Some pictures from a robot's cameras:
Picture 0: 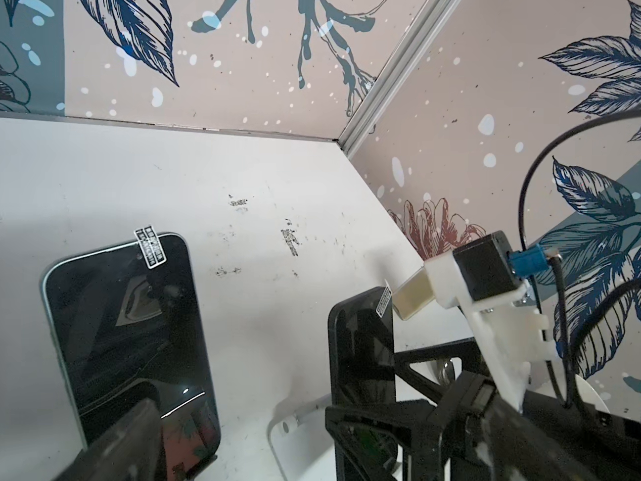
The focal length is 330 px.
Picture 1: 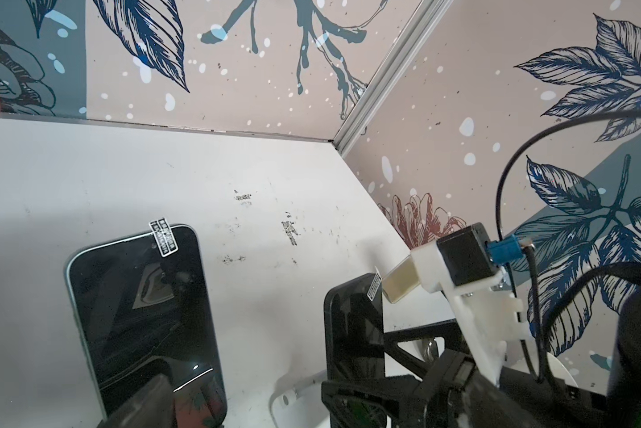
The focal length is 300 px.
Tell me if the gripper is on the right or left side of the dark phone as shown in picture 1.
Right.

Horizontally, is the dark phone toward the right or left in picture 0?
Left.

